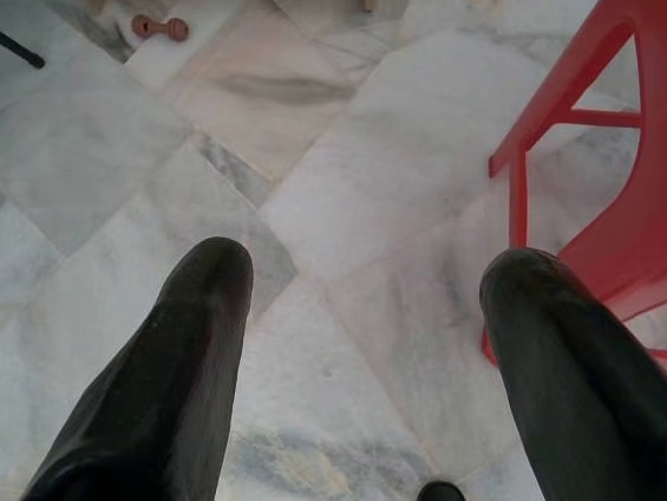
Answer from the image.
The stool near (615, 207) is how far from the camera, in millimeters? about 351 millimeters
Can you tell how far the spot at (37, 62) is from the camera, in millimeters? about 918 millimeters
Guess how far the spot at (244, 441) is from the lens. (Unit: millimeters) about 659 millimeters
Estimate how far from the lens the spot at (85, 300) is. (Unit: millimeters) about 768 millimeters
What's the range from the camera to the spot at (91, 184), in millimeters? about 840 millimeters
